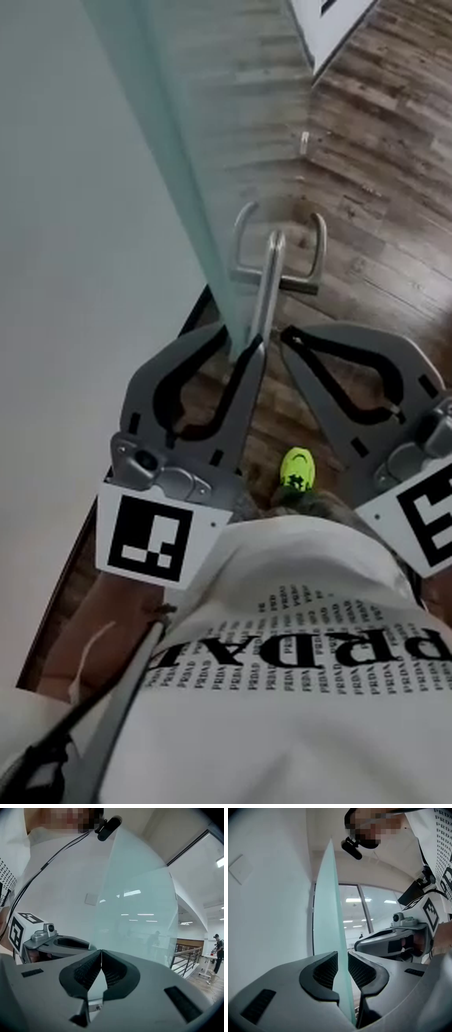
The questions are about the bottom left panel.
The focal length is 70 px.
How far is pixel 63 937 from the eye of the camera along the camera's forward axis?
126 mm

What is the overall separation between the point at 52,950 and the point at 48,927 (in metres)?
0.064

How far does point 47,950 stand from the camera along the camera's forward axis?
0.070 metres

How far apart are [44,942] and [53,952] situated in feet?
0.119

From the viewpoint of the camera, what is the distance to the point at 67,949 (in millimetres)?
93

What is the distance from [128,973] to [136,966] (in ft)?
0.050

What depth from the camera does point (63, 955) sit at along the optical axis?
0.080 m

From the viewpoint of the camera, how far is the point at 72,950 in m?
0.096

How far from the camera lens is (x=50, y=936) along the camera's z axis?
0.353 ft

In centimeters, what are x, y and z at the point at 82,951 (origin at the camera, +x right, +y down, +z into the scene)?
(-5.1, 5.7, 10.4)

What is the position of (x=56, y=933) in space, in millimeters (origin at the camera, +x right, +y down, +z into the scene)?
(-137, 35, 128)

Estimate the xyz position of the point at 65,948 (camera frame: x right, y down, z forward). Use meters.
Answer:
(-0.080, 0.051, 0.095)

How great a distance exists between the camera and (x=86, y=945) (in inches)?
5.36

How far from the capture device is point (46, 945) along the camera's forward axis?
79 millimetres

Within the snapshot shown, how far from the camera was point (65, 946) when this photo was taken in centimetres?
10.0
